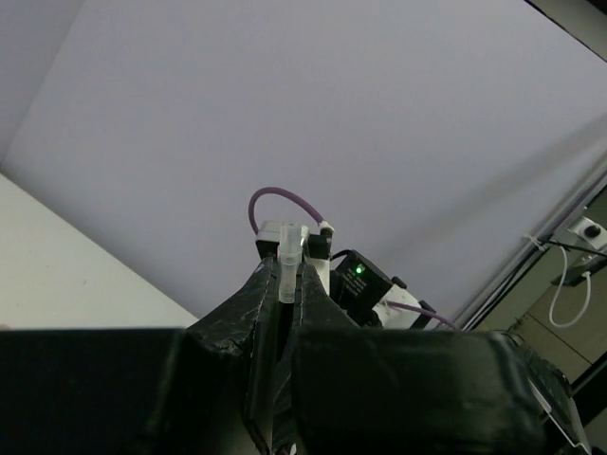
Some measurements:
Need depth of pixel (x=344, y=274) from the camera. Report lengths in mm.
375 mm.
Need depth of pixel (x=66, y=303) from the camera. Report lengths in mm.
594 mm.
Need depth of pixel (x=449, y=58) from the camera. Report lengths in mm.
687 mm.
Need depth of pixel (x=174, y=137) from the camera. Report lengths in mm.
767 mm.
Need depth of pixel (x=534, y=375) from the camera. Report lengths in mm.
610 mm.
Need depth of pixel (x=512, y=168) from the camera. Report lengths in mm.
712 mm.
